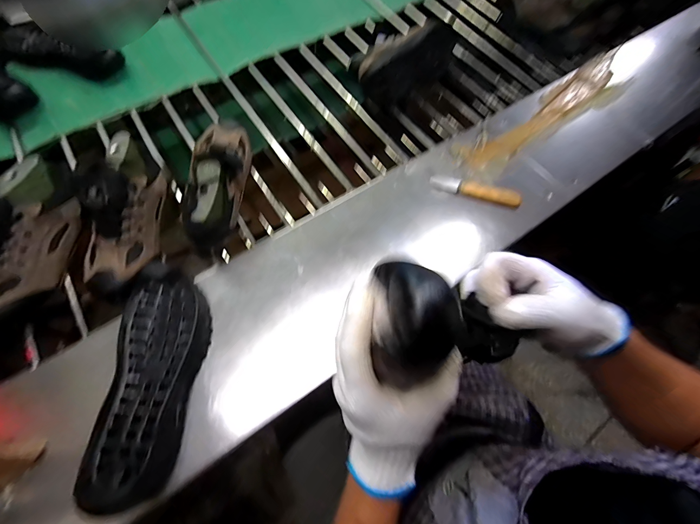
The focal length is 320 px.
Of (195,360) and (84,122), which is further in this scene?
(84,122)

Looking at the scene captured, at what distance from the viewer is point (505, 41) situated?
0.83 m

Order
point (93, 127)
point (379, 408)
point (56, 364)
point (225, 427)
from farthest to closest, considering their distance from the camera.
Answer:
1. point (93, 127)
2. point (56, 364)
3. point (225, 427)
4. point (379, 408)

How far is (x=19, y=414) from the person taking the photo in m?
0.43

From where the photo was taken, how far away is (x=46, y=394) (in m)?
0.46

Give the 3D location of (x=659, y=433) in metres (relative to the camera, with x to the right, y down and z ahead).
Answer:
(0.339, 0.188, 0.346)

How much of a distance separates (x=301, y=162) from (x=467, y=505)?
98.7cm

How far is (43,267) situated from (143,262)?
13.9 centimetres

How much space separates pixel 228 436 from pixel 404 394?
10.52 inches

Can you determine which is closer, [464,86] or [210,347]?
[210,347]

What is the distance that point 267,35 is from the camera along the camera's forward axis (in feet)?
2.56

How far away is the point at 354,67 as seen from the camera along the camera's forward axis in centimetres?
69.7

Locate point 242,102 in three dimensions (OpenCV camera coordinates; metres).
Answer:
(-0.233, -0.348, 0.690)

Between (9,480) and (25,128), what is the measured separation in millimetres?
634

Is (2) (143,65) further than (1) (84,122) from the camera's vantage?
Yes

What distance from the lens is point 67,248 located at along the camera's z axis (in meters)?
0.49

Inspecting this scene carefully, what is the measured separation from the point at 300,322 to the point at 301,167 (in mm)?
727

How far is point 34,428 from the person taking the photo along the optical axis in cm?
42.8

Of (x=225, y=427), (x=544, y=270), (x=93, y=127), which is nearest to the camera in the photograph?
(x=544, y=270)

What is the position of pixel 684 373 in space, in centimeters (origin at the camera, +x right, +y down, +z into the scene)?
(35.3, 11.8, 33.4)

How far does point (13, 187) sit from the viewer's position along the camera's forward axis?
1.445 feet

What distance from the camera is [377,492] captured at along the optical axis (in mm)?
278

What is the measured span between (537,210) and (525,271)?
1.176ft
